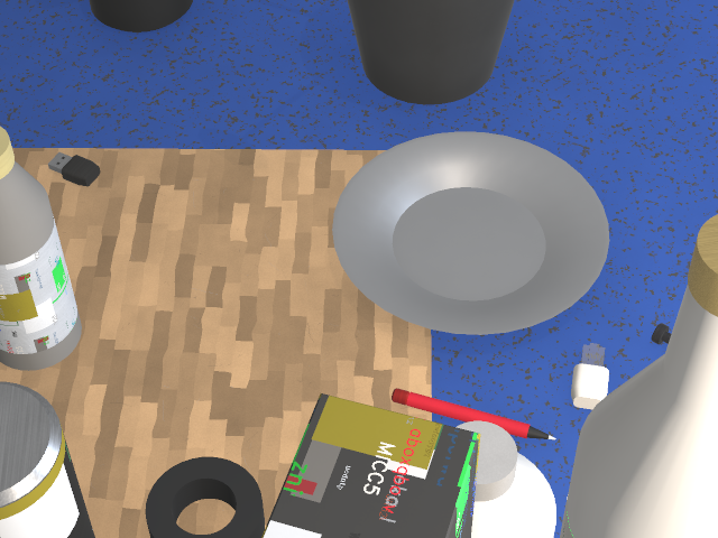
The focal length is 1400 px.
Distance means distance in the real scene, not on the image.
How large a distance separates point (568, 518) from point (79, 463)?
0.30m

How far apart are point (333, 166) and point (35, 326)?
0.726 ft

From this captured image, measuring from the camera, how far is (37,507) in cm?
58.3

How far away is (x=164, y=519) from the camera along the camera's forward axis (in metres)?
0.68

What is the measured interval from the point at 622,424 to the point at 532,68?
1.570ft

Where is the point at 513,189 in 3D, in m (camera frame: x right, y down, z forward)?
(0.092, -0.047, 0.837)

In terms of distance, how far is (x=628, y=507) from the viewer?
47.8 cm

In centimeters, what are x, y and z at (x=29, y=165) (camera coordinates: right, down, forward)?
(-20.5, -6.5, 86.5)

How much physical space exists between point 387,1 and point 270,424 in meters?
0.26

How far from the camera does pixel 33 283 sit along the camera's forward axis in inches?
28.00

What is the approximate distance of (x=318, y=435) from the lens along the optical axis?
0.48 metres

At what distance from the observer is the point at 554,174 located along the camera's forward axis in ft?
2.73

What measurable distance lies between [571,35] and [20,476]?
524mm

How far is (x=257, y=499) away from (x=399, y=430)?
0.734 ft

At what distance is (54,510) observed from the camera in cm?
59.6

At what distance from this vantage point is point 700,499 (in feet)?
1.53

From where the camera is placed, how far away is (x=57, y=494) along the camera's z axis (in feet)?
1.95

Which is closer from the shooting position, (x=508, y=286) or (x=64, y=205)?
(x=508, y=286)

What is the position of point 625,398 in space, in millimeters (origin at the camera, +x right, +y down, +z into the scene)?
(91, 44, 482)
